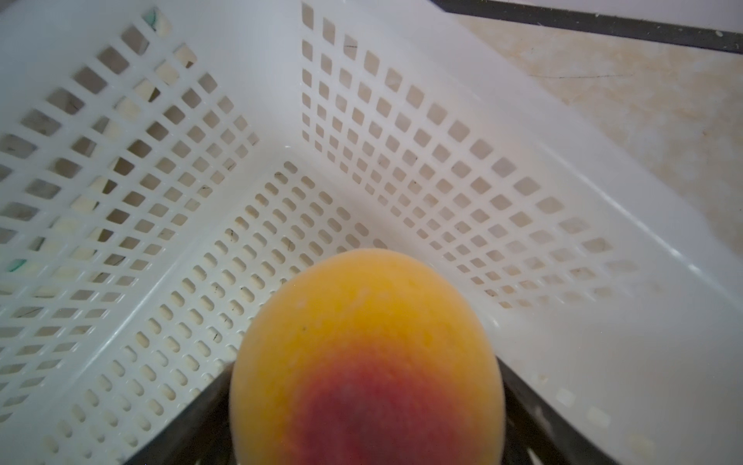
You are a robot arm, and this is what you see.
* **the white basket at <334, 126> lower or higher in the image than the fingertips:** higher
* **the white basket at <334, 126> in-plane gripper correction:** 17 millimetres to the left / 69 millimetres up
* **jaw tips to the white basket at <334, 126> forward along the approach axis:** 87 millimetres
